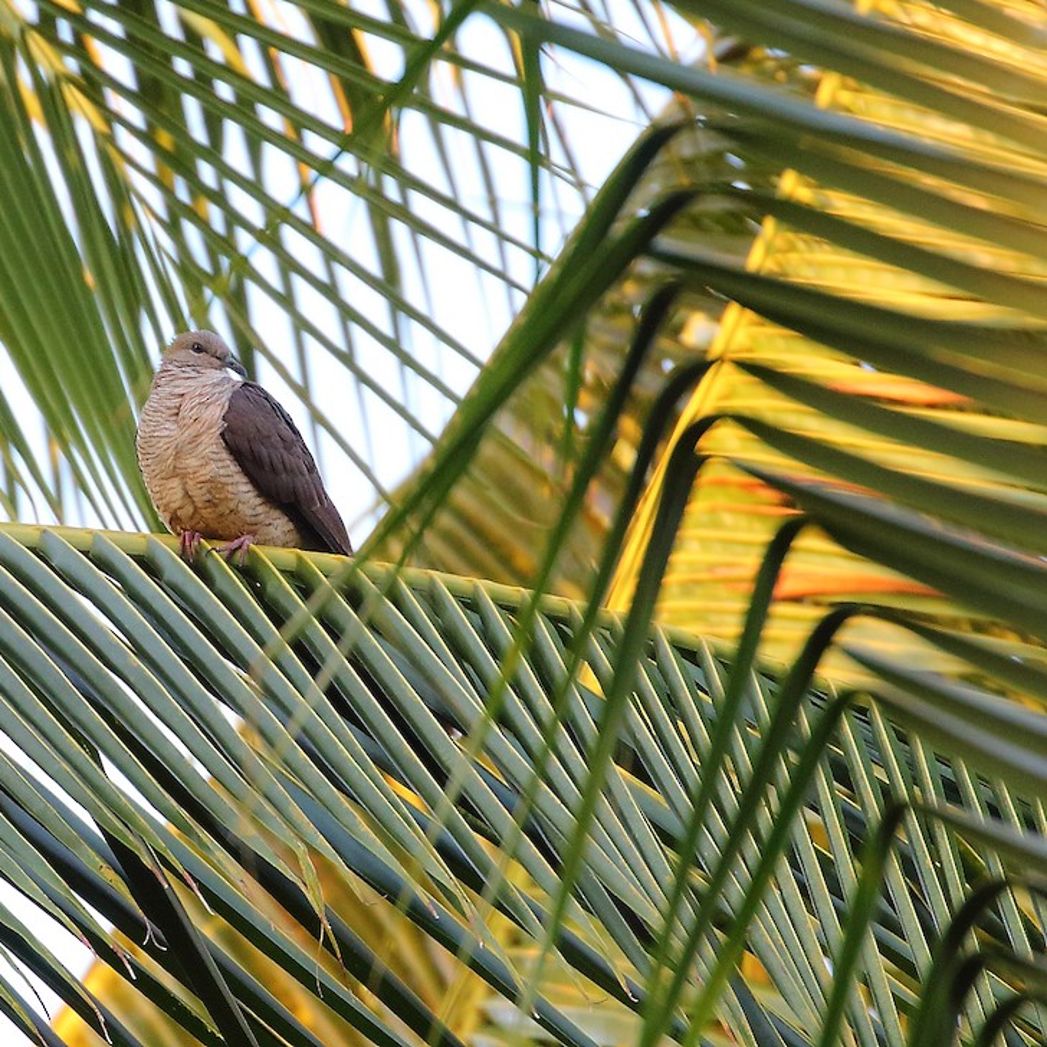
What's the distance to the cuckoo-dove from the camera position? Tell me briefly.

Roughly 7.7 feet.

need width of the cuckoo-dove
Tell me briefly.

roughly 0.4 feet

